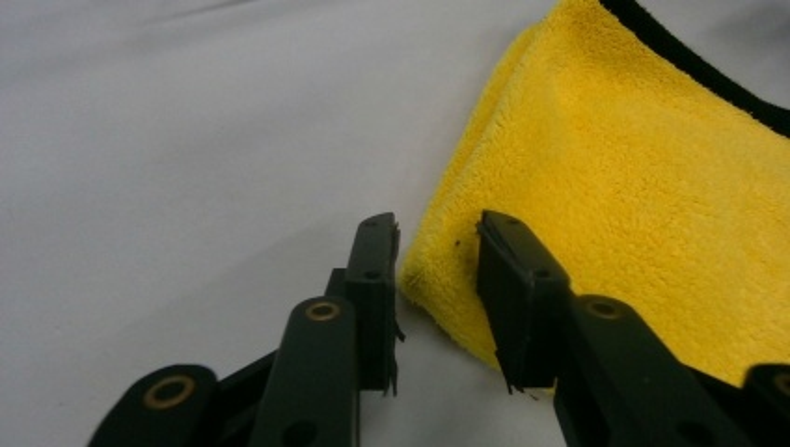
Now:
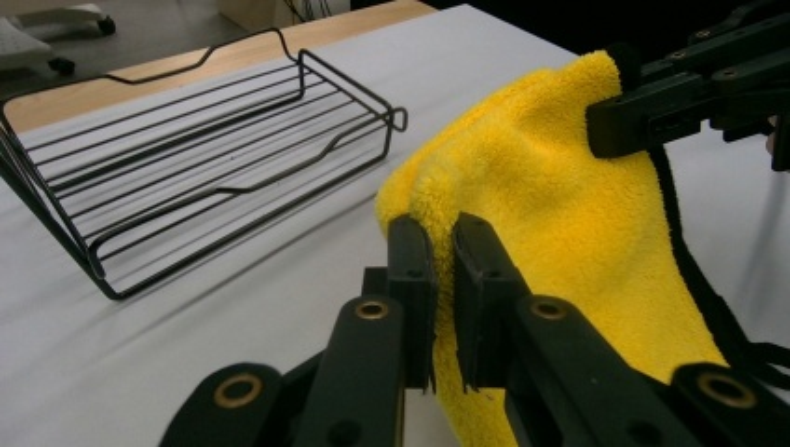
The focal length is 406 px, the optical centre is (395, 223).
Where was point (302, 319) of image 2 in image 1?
[401, 40]
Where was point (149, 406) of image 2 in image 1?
[218, 79]
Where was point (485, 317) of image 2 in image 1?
on the gripper
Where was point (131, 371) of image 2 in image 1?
[196, 42]
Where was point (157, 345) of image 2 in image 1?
[227, 26]
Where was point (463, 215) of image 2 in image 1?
moved
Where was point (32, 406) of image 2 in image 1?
[83, 48]
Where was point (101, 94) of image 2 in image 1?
out of view
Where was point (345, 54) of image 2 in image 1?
out of view
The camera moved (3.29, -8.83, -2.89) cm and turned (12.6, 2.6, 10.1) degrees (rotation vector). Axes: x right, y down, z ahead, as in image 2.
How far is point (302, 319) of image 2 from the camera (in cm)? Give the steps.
Match in image 1: (401, 40)
Lens distortion: small
Corrected for the turn = (401, 40) rotated by (-12.6, -2.6, -10.1) degrees = (360, 142)
Shift in y = 142 − 319 = -177 px
Pixels from centre = 142 − 223 = -81 px
Depth = (focal length × move down − pixels from centre × move ahead) ÷ shift = (406 × (-8.83) − (-81) × (-2.89)) ÷ (-177) = (-3584.98 − 234.09) ÷ (-177) = -3819.07 ÷ (-177) = 21.6 cm
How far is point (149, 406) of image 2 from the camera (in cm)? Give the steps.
Match in image 1: (218, 79)
Lens distortion: small
Corrected for the turn = (218, 79) rotated by (-12.6, -2.6, -10.1) degrees = (189, 205)
Shift in y = 205 − 406 = -201 px
Pixels from centre = 205 − 223 = -18 px
Depth = (focal length × move down − pixels from centre × move ahead) ÷ shift = (406 × (-8.83) − (-18) × (-2.89)) ÷ (-201) = (-3584.98 − 52.02) ÷ (-201) = -3637 ÷ (-201) = 18.1 cm
